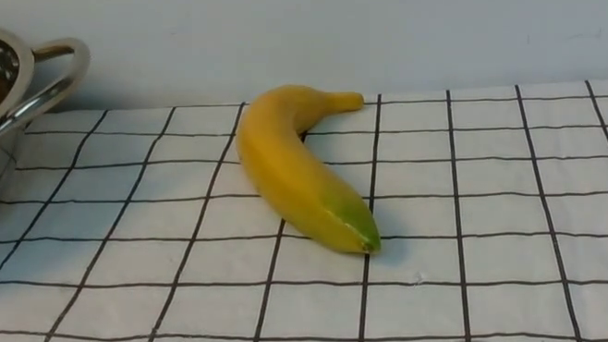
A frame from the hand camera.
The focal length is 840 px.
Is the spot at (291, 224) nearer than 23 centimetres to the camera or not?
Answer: No
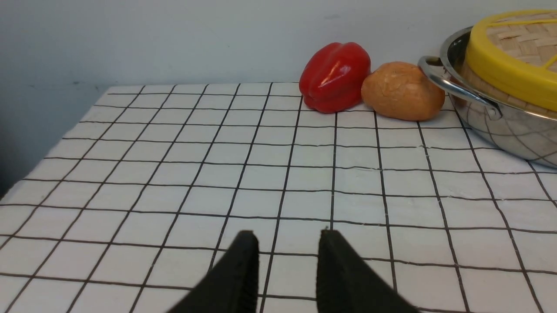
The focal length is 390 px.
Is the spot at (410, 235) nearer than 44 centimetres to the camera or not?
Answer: Yes
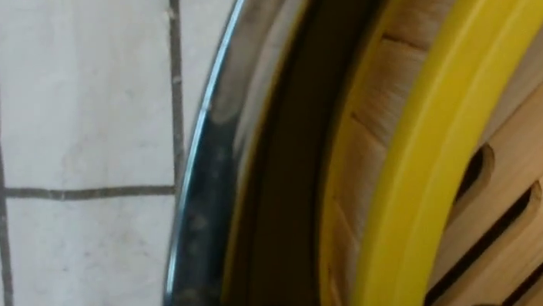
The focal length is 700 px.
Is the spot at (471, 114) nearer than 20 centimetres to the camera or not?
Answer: Yes
